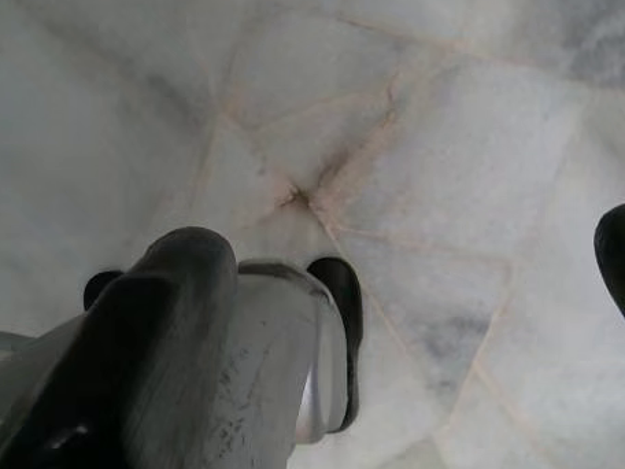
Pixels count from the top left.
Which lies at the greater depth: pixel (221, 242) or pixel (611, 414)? pixel (611, 414)
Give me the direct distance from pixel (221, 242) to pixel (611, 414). around 64.9 centimeters
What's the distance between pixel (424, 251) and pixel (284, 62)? around 27.1 centimeters
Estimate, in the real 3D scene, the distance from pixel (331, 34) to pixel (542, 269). around 36.3 centimeters
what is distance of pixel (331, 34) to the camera around 64.1 centimeters
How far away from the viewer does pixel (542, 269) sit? around 60.9 centimeters
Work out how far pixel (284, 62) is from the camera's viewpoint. around 64.6 centimeters
